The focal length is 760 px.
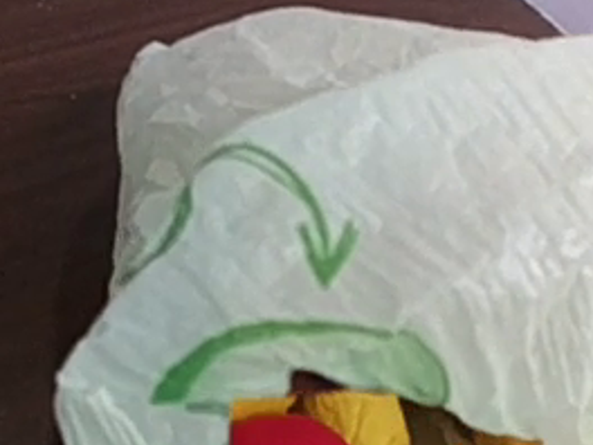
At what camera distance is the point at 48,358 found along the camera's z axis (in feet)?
1.006

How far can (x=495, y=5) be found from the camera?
681mm

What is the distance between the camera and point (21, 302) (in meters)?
0.320

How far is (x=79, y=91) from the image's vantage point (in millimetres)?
419

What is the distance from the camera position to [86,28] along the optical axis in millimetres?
459

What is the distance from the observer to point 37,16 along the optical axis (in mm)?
451

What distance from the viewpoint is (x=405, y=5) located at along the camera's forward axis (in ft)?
2.009

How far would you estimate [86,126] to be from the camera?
0.402m

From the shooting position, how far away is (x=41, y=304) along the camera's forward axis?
0.322m
